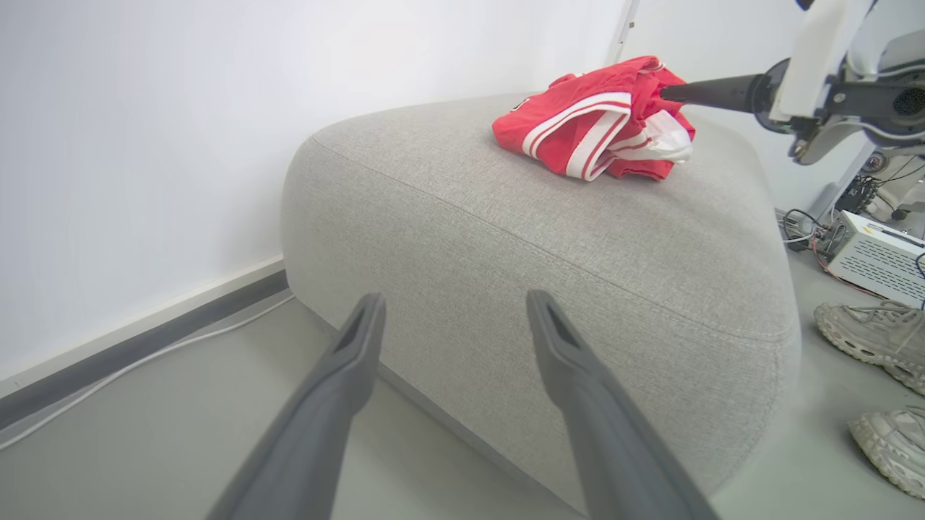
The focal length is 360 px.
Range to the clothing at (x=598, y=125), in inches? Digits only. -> 11.7
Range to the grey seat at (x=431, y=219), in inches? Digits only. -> 12.7
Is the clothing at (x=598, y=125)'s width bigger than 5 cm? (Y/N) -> Y
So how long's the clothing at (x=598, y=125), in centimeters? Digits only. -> 16.1
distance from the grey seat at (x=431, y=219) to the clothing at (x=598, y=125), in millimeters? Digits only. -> 164
